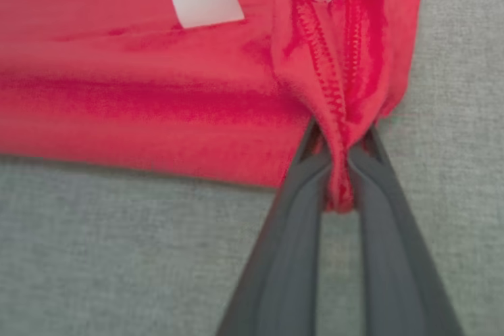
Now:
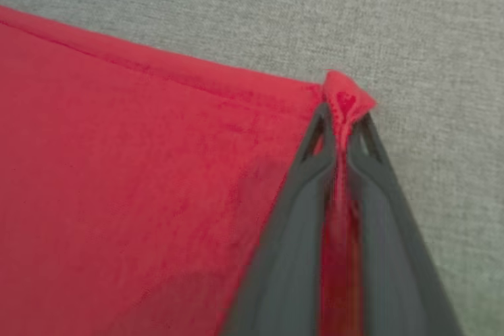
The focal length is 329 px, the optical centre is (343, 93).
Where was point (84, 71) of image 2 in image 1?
out of view
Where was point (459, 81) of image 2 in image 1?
out of view
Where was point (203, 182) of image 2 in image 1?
out of view
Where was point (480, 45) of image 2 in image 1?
out of view
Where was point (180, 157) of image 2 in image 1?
out of view
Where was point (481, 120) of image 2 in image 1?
out of view
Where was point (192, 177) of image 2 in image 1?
out of view
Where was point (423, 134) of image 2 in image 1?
out of view
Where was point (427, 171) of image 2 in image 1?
out of view
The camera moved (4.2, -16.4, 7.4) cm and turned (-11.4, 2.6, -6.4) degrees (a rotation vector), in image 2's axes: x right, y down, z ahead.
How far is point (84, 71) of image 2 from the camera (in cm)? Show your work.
In image 1: out of view, so can't triangulate
Depth by eye ≈ 10.6 cm
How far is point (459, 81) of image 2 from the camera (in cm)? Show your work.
In image 1: out of view, so can't triangulate
Depth by eye ≈ 11.3 cm
